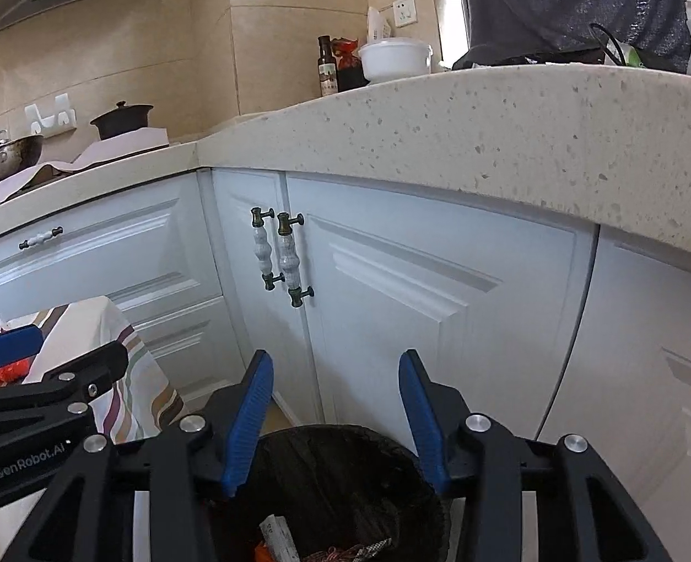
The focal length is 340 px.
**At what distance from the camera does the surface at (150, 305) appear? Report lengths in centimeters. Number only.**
70.7

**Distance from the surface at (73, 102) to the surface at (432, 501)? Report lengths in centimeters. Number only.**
143.6

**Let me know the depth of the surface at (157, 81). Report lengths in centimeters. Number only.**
94.7

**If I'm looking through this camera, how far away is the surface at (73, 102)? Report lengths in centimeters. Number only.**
78.1

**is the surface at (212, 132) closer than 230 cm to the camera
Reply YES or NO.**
YES

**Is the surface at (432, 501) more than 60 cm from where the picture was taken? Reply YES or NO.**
NO

